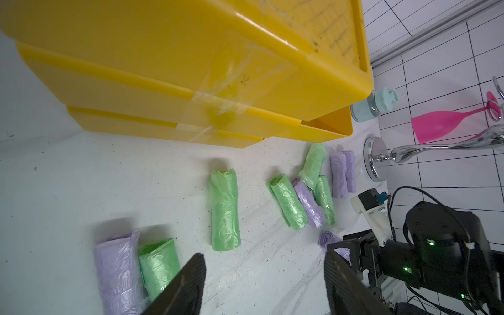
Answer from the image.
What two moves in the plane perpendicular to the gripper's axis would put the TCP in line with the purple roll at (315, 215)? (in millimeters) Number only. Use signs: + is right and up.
(+115, -177)

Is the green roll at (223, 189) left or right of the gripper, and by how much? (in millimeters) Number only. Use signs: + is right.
-52

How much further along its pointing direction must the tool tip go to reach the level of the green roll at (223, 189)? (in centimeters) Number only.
14.2

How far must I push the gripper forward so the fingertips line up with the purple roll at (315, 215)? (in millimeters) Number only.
214

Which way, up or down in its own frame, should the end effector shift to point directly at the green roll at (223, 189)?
down

